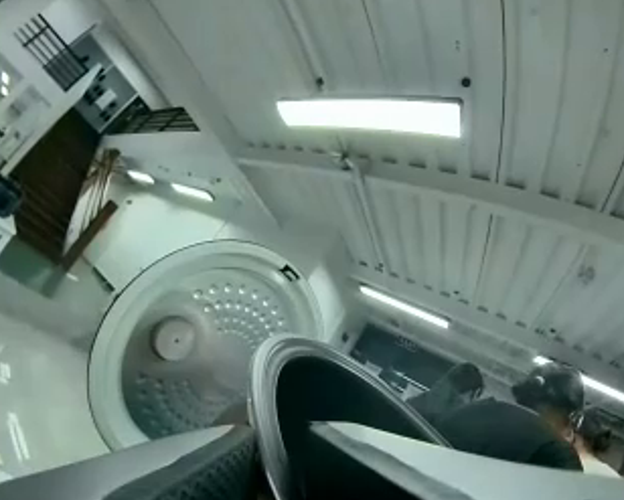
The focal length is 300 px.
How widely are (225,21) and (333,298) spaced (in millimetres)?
3456

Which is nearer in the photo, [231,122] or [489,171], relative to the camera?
[489,171]

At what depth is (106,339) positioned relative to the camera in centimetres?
20.5

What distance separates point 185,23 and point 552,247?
137.74 inches

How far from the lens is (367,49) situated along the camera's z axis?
1725 mm

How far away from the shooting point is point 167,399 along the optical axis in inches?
9.95

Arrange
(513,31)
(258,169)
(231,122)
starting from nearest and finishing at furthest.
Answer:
1. (513,31)
2. (231,122)
3. (258,169)

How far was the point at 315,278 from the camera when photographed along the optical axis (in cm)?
376.0

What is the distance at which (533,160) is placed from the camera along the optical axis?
168.4 cm

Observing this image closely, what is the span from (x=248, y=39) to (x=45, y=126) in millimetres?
3182

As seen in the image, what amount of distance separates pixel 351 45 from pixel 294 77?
60.6cm

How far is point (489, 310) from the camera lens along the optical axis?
3.347 meters

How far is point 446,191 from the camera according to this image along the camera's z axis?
2.118 metres

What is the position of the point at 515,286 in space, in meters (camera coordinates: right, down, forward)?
(1.990, 0.325, 2.723)

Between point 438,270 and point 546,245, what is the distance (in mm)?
1292

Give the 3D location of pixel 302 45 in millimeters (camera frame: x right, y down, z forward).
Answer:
(-38, -1420, 1928)

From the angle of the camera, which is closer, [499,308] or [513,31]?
[513,31]

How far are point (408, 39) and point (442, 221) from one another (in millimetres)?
1584

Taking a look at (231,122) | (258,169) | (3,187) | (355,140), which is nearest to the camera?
(3,187)

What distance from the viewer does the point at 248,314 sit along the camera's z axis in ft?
1.024

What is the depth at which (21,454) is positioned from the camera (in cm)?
88.8

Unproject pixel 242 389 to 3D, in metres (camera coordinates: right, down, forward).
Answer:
(-0.076, 0.156, 0.313)

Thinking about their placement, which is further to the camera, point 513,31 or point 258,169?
point 258,169
